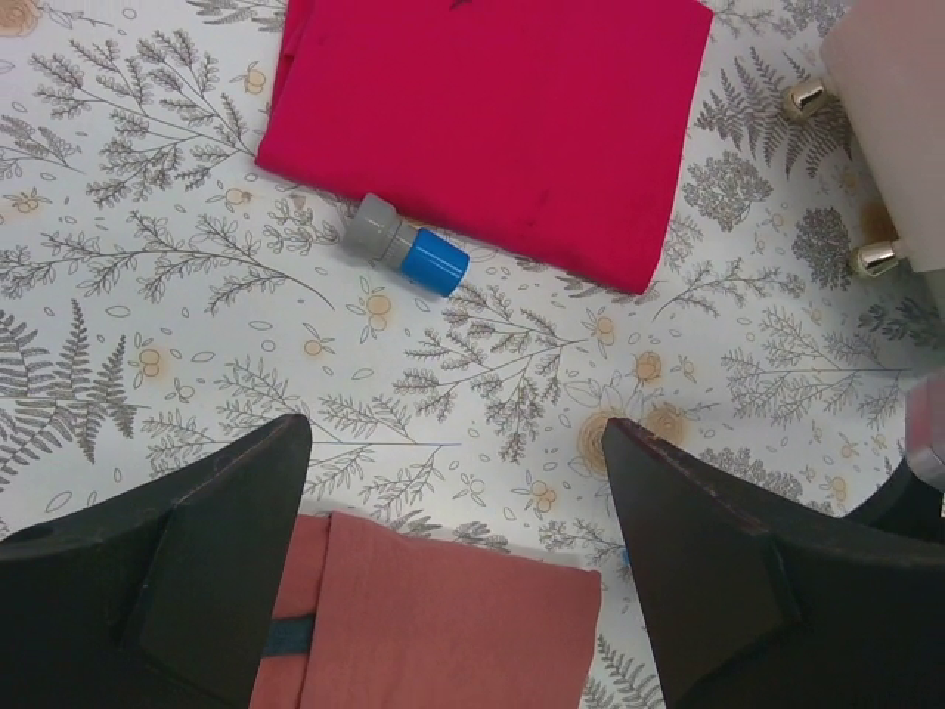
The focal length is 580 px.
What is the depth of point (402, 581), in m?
0.278
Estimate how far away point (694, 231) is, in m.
0.384
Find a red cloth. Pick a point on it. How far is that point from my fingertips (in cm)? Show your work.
Where the fingertips would meet: at (455, 430), depth: about 14.9 cm
Red cloth: at (517, 124), depth: about 33.7 cm
Ahead = object depth - fingertip depth = 33.7 - 14.9 = 18.8 cm
Right of the fingertips: about 3.4 cm
Down from the fingertips: about -15.5 cm
Distance = sqrt(ahead^2 + right^2 + down^2) = sqrt(18.8^2 + 3.4^2 + (-15.5)^2) = 24.6 cm
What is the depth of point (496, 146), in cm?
33.1
